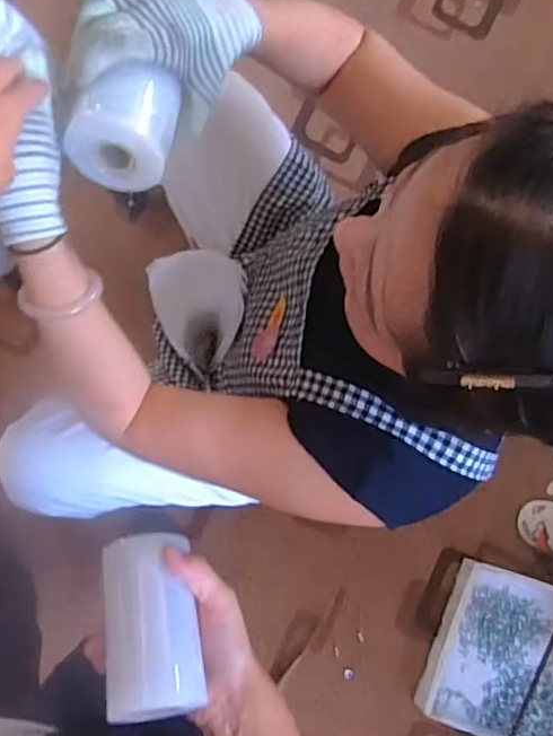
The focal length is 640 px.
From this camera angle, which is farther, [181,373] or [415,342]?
[181,373]

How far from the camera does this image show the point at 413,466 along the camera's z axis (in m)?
0.544

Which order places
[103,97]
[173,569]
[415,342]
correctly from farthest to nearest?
[103,97] → [173,569] → [415,342]

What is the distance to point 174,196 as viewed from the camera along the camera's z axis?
1.045 meters

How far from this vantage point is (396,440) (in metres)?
0.536

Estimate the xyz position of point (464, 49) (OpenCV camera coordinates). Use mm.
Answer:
(418, -707, 1456)

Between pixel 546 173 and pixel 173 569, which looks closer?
pixel 546 173

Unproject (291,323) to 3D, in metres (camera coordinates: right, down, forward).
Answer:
(0.015, -0.044, 0.635)

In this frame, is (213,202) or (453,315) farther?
(213,202)

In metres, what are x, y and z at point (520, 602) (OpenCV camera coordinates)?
(0.509, 0.488, 1.315)

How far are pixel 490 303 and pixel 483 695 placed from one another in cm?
125.9

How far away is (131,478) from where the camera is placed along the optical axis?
0.835 m

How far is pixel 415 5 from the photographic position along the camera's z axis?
1477 mm

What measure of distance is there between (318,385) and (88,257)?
0.688m

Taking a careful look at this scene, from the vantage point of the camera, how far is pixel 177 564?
39.3 centimetres

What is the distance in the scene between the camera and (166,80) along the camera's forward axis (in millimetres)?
521

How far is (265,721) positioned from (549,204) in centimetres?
33.3

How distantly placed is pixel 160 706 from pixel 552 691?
1218mm

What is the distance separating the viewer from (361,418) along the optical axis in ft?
1.782

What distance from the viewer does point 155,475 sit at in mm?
844

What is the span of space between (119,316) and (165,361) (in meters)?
0.297

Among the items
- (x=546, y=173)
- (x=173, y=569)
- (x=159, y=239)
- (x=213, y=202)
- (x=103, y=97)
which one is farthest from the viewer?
(x=159, y=239)

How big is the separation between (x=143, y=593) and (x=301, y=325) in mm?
300
